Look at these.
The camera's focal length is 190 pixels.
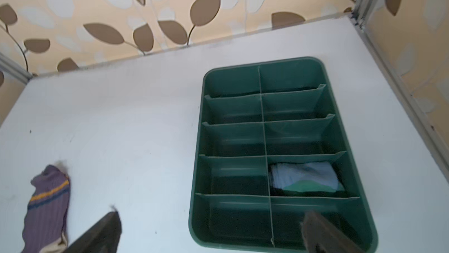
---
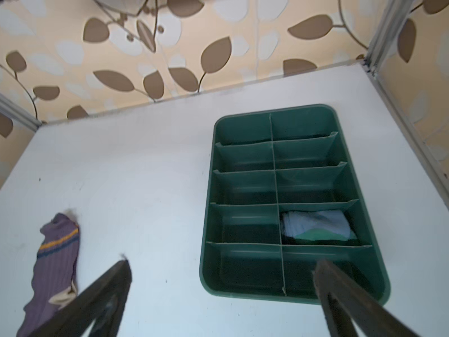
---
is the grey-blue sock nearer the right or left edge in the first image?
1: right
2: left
1

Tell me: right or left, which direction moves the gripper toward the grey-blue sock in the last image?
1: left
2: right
2

